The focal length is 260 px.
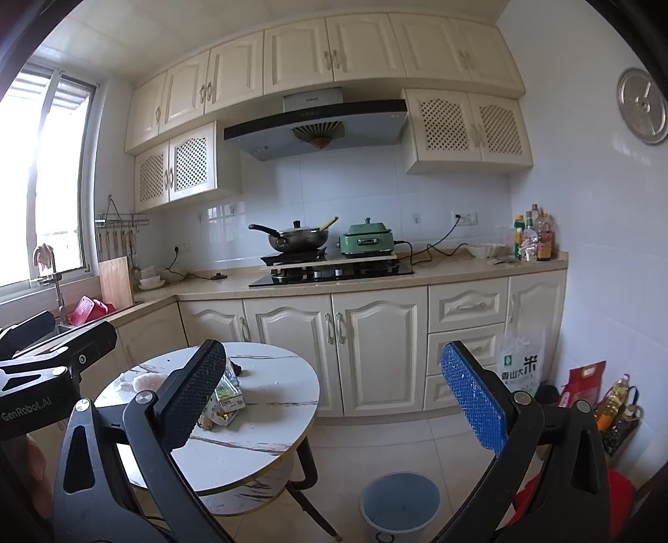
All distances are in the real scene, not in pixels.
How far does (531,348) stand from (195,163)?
199.8 centimetres

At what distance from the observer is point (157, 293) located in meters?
1.147

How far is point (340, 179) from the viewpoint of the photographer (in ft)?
4.843

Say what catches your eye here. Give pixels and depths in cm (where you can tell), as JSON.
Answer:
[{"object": "grey bin", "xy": [399, 501]}, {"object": "table", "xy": [267, 422], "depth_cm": 36.9}, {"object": "red bag", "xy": [585, 378]}, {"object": "stove", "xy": [330, 274], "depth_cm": 114.0}, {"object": "rice bag", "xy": [520, 368], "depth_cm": 88.4}, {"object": "carton", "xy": [228, 397], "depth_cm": 38.1}]

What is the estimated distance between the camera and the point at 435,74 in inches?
37.51

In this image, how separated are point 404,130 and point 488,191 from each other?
2.253 feet

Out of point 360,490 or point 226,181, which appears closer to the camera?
point 360,490

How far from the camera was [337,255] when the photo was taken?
4.069 feet

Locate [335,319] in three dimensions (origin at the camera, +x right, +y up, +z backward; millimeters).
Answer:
(14, -207, -1042)

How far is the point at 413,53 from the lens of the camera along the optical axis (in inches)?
37.00

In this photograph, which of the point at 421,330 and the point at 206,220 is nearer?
the point at 421,330

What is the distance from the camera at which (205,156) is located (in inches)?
48.96

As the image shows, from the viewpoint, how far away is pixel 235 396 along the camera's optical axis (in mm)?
388

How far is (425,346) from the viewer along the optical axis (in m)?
1.022

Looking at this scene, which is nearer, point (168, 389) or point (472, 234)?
point (168, 389)

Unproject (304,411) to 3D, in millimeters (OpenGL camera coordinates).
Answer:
(-48, -246, -397)

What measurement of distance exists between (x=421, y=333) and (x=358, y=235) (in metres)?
0.489

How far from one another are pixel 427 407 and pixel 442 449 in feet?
0.787
